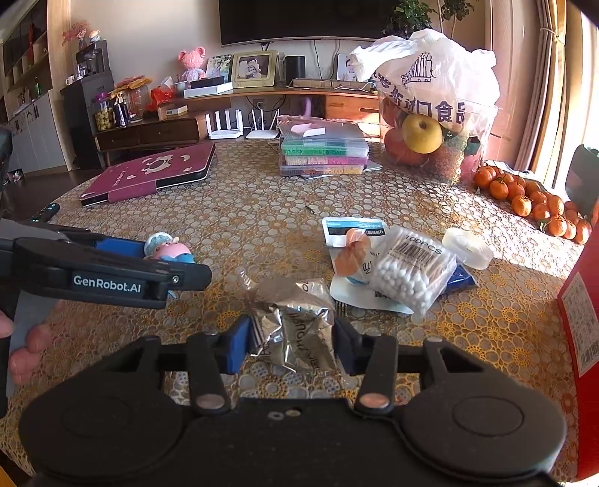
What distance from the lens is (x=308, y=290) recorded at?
152 mm

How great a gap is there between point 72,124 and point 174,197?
2676mm

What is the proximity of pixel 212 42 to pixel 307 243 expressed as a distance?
2.01 metres

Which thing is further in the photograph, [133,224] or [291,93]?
[291,93]

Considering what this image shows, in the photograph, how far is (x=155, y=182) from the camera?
15.12 inches

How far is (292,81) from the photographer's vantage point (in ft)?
4.71

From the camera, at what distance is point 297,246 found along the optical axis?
0.908 feet

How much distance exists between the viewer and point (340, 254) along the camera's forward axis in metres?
0.25

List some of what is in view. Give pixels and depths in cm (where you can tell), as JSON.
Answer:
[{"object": "maroon tablet case", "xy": [149, 172], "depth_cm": 41.4}, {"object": "crumpled silver foil packet", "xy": [296, 321], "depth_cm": 14.0}, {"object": "red box", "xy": [578, 317]}, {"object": "fruit-filled plastic bag", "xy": [431, 98], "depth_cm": 30.4}]

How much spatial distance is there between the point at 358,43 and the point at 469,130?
1.52 metres

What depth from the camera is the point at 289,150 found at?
1.276ft

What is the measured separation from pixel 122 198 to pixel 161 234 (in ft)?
0.79

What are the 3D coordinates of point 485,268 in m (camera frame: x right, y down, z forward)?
(0.192, 0.012, 0.232)

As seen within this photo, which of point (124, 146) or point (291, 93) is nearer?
point (291, 93)

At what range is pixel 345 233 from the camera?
257 millimetres

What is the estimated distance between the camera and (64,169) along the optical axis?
221.1 centimetres

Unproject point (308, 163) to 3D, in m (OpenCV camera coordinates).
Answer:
(0.021, -0.136, 0.395)
